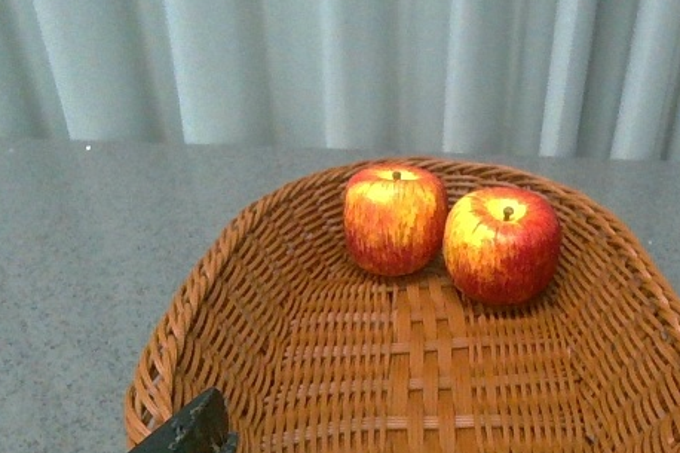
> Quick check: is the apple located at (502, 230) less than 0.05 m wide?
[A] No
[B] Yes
A
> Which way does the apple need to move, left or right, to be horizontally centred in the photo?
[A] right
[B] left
B
